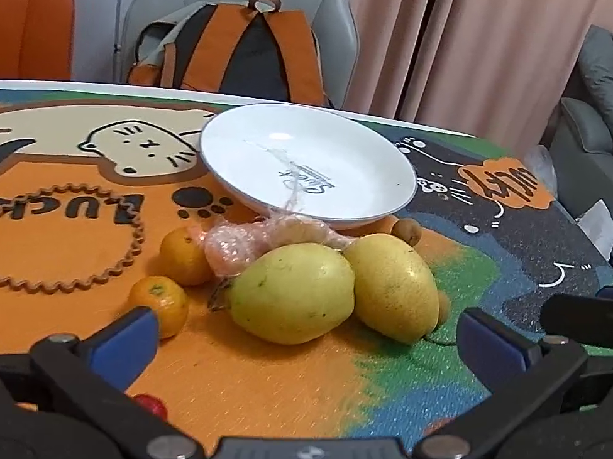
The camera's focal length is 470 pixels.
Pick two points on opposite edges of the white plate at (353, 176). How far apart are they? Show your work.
Physical size ≈ 20.3 cm
Edges: (200, 142), (416, 186)
Size in pixels = √((416 − 200)² + (186 − 142)²) = 220 px
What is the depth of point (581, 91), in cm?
197.1
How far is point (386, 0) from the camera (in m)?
1.574
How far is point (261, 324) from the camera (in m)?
0.274
